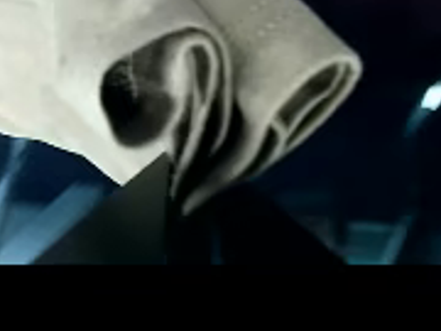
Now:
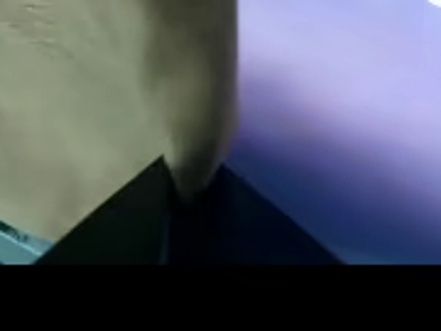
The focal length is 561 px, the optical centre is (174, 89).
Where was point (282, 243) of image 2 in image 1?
on the gripper
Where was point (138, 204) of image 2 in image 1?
on the gripper
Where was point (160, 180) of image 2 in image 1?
on the gripper
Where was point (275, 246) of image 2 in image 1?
on the gripper
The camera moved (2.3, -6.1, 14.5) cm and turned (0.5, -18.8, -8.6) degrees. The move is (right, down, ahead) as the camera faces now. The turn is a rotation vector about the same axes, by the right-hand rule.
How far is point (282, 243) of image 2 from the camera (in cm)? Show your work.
Match in image 1: it moves with the camera, so can't triangulate
Depth by eye: about 10.6 cm
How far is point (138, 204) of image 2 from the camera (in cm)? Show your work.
Match in image 1: it moves with the camera, so can't triangulate
Depth by eye: about 12.3 cm
